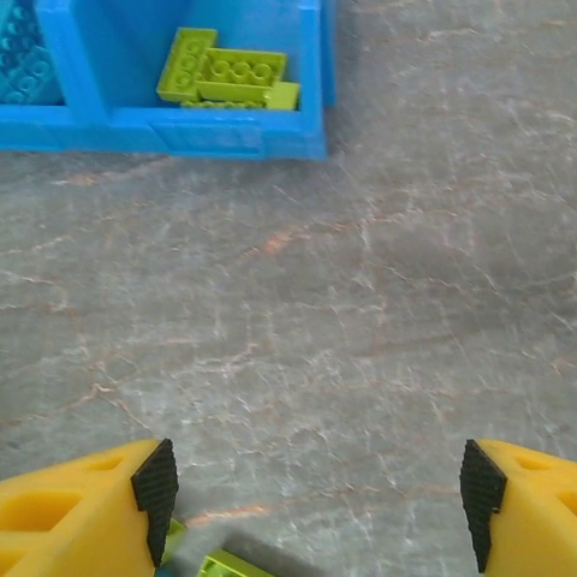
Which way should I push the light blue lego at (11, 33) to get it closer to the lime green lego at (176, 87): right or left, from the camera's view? Right.
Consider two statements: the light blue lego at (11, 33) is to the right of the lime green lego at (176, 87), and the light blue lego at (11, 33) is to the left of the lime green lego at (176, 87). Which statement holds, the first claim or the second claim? The second claim.
